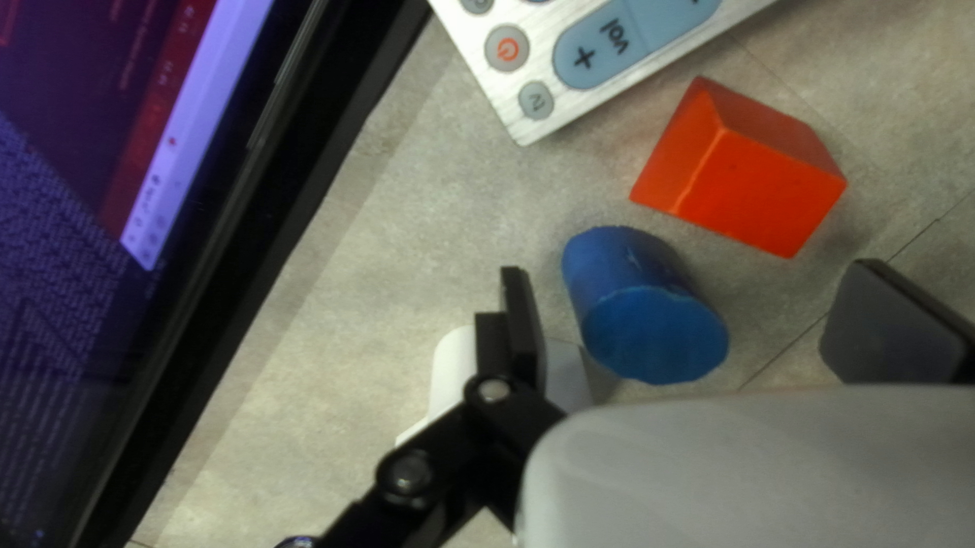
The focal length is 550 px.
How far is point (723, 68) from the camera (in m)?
0.15
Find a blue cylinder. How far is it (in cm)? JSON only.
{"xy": [650, 324], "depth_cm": 14.9}
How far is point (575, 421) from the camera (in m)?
0.08
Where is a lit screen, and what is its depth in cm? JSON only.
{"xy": [112, 153], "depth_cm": 15.5}
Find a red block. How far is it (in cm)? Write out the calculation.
Position in the image: (747, 167)
Edges: (661, 136), (828, 212)
Size in pixels = sqrt((828 - 661)**2 + (212 - 136)**2) = 183 px
Real size ~ 4.8 cm
Depth = focal length * real size / size in pixels = 550 * 4.8 / 183 = 14.4 cm
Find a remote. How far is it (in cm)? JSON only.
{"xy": [609, 52], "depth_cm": 13.0}
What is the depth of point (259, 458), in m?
0.22
